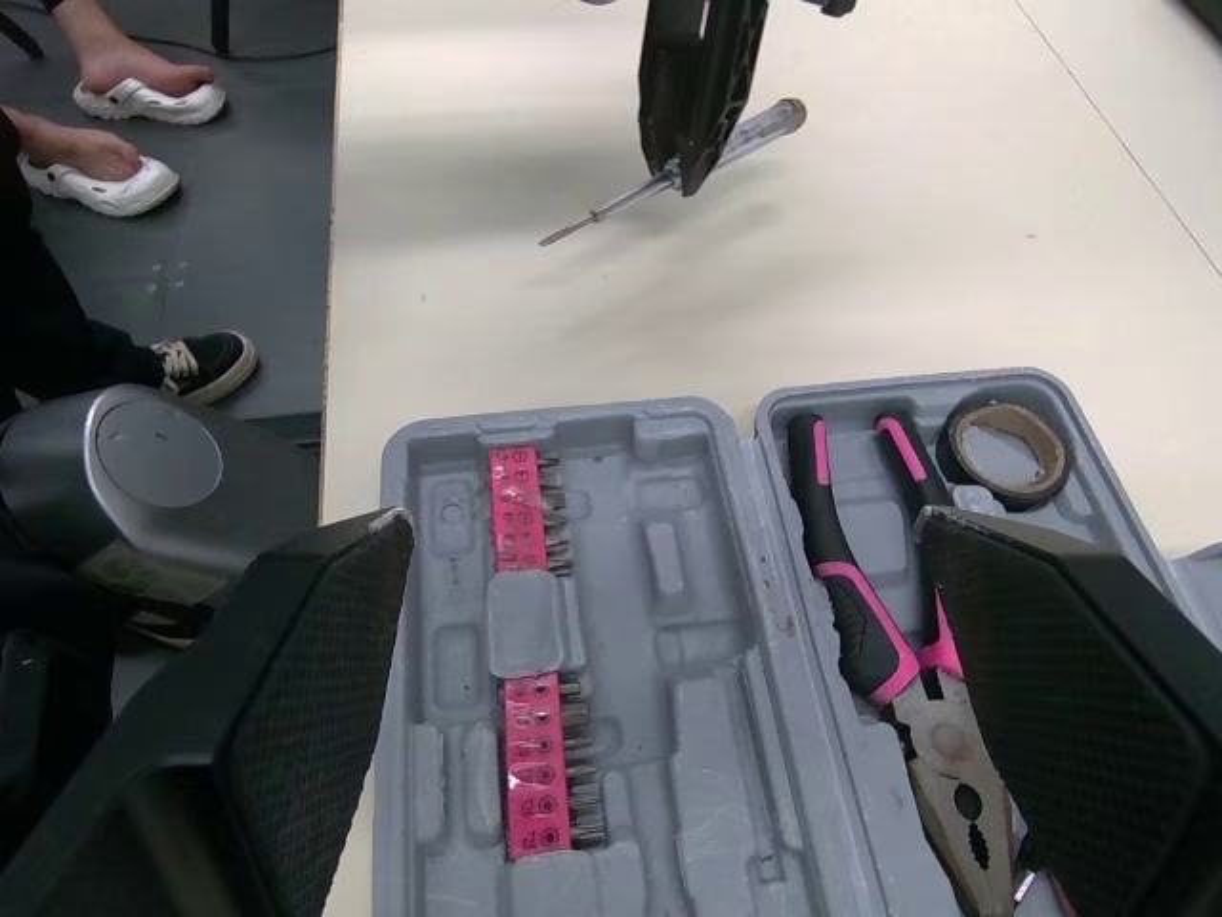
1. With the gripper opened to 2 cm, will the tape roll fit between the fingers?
no
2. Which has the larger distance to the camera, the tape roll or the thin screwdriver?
the thin screwdriver
